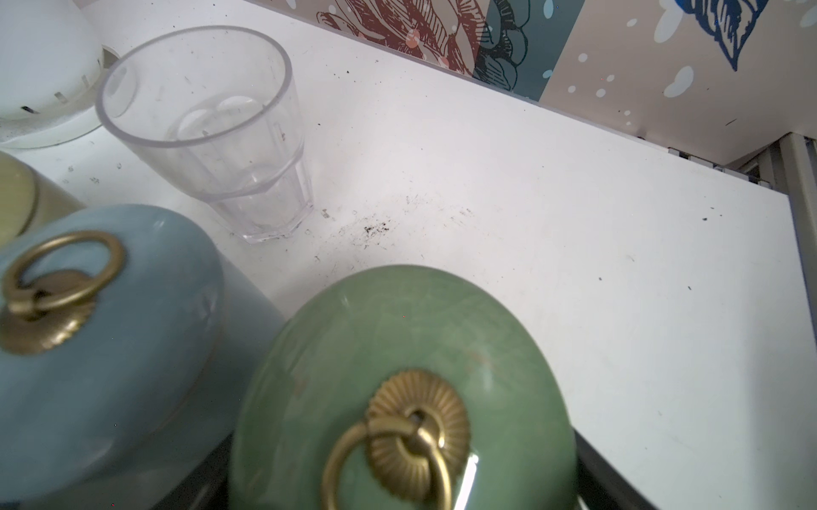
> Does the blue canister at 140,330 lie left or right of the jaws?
left
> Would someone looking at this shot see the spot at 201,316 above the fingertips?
yes
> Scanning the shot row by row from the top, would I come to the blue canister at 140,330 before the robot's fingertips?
yes
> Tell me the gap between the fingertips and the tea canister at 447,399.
approximately 0.042 meters
